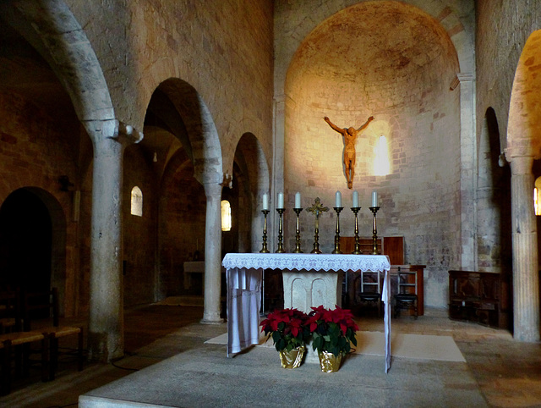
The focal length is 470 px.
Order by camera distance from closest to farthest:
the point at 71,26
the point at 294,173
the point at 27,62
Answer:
the point at 71,26, the point at 27,62, the point at 294,173

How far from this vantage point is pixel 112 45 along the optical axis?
6.03 metres

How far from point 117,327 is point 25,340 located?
4.30ft

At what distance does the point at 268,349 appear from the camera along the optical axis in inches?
246

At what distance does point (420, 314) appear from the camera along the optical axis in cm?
1088

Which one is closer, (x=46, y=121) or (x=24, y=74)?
(x=24, y=74)

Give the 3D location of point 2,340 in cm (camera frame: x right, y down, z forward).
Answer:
(-264, 135, 465)

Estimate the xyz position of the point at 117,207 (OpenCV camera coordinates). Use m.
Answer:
(-1.98, 0.05, 6.08)

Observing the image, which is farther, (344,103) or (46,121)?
(344,103)

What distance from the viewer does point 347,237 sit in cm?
1392

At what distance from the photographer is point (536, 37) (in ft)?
20.6

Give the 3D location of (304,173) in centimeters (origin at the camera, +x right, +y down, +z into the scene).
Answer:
(102, -89, 1406)

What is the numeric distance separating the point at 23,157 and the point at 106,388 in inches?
263

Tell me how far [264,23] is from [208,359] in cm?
984

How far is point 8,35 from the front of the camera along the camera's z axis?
23.1 ft

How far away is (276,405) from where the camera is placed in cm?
404

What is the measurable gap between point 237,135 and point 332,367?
6526 millimetres

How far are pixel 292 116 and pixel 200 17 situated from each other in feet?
17.9

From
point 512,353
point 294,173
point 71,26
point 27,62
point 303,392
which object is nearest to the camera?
point 303,392

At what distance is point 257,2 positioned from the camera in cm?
1223

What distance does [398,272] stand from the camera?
10.9 metres

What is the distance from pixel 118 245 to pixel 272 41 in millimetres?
9324

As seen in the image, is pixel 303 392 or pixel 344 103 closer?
pixel 303 392
